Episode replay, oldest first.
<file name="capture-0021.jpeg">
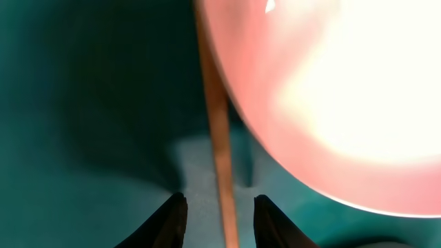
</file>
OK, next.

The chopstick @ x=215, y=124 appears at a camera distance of 91 mm.
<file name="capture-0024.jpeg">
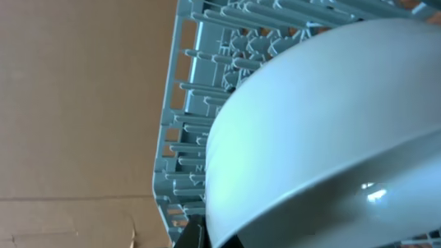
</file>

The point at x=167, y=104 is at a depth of 479 mm.
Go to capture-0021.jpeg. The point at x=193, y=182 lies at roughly 102 mm from the camera.
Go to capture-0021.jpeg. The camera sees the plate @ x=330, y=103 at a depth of 86 mm.
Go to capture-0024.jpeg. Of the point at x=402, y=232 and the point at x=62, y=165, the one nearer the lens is the point at x=402, y=232.
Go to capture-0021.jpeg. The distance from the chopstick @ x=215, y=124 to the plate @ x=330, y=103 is 46 mm.
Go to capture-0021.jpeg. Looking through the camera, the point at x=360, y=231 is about 132 mm away.
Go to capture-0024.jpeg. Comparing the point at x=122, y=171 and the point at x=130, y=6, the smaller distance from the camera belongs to the point at x=130, y=6.
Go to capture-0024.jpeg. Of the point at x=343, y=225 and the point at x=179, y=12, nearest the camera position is the point at x=343, y=225.
